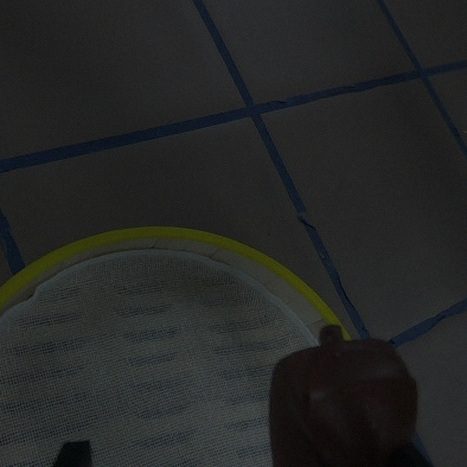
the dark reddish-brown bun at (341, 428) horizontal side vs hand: right
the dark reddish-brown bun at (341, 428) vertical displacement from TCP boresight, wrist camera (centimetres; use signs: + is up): 1.5
